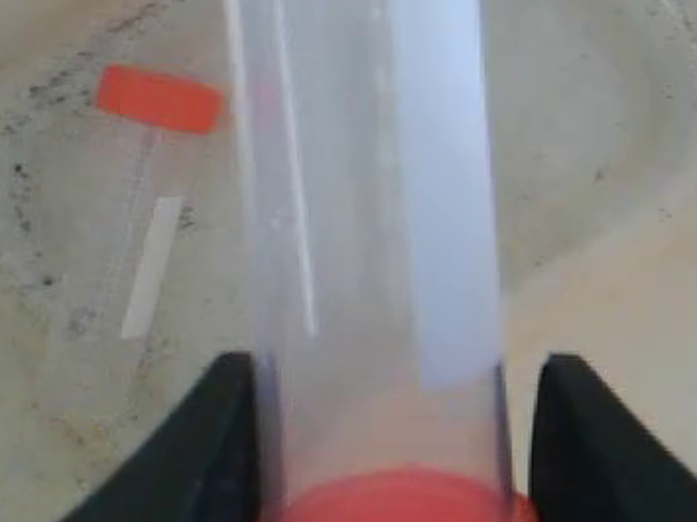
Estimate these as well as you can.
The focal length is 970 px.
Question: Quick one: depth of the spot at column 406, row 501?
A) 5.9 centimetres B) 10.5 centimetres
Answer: B

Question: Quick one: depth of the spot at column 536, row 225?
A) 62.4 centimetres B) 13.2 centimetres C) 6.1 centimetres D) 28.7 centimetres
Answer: D

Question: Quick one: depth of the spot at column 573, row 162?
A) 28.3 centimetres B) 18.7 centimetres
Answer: A

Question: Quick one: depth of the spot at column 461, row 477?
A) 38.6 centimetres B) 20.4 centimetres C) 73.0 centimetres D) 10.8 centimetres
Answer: D

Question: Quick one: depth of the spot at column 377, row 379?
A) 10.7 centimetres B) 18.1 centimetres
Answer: A

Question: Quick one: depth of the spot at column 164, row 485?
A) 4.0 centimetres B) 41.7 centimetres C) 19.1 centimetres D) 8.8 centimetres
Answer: D

